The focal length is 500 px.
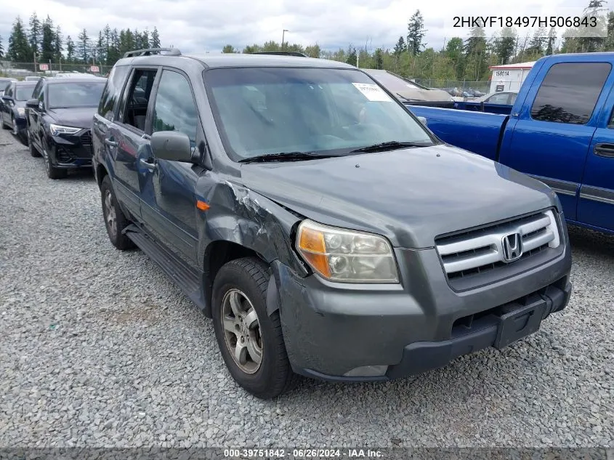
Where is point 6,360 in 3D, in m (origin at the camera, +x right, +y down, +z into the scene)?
(-1.97, 0.85, 3.29)

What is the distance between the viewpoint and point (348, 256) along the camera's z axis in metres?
2.27

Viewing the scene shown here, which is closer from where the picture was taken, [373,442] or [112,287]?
[373,442]

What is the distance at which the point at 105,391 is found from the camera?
9.70ft

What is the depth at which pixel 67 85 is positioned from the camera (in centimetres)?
998

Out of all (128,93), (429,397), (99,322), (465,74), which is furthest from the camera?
(465,74)

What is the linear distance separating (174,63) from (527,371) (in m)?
3.21

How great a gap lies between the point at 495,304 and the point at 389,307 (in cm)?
55

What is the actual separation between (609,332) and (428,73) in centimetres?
6121

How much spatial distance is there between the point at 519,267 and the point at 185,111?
229 cm

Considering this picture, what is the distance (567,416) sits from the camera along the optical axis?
8.96 feet

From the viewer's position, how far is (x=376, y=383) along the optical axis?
303 cm

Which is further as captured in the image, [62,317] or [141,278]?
[141,278]

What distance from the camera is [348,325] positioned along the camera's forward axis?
221cm

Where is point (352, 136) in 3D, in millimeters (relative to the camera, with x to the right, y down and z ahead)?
(304, -632, 3387)

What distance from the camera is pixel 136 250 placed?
210 inches

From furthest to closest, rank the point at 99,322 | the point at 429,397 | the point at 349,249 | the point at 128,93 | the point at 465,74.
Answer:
the point at 465,74, the point at 128,93, the point at 99,322, the point at 429,397, the point at 349,249

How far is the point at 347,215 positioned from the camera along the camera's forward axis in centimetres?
234

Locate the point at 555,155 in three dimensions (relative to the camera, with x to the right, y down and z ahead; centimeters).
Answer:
(233, -70, 472)

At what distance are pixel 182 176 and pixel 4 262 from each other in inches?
113

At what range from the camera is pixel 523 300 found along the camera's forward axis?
260 cm

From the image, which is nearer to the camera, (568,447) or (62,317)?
(568,447)

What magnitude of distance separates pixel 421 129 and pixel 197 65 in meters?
1.70
